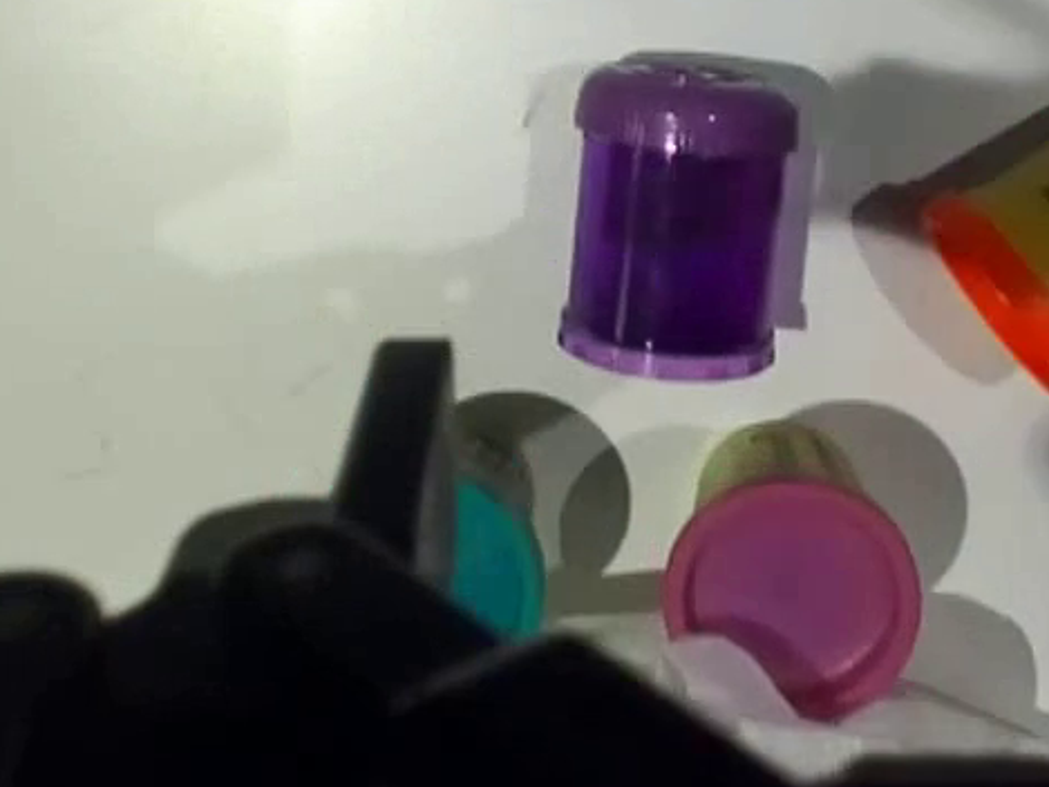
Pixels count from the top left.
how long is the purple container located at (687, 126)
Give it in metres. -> It's 0.063 metres long.
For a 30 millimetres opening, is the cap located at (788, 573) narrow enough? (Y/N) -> N.
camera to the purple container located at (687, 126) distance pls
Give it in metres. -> Estimated at 0.323 metres.
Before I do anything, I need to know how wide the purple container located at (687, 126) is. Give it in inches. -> About 1.7 inches across.
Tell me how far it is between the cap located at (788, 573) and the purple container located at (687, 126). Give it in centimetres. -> About 9.1 centimetres, straight-line.
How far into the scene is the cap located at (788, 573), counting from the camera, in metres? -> Its depth is about 0.327 metres.
